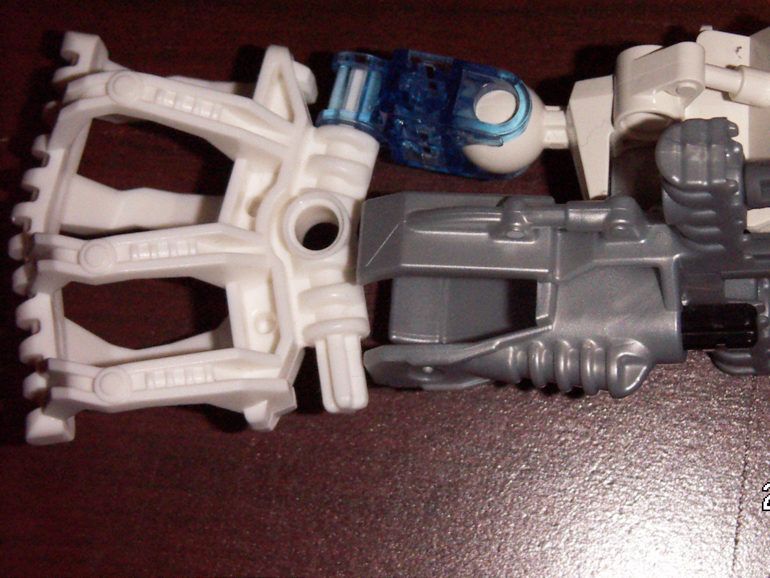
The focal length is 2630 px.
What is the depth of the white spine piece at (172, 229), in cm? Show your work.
Edges: (68, 33), (68, 441)
True span ~ 4.5 cm
Span in pixels = 441 - 33 = 408 px
Depth = focal length * true span / span in pixels = 2630 * 4.5 / 408 = 29.0 cm
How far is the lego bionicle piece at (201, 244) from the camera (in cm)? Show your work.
Edges: (70, 32), (70, 440)
True span ~ 4.5 cm
Span in pixels = 440 - 32 = 408 px
Depth = focal length * true span / span in pixels = 2630 * 4.5 / 408 = 29.0 cm
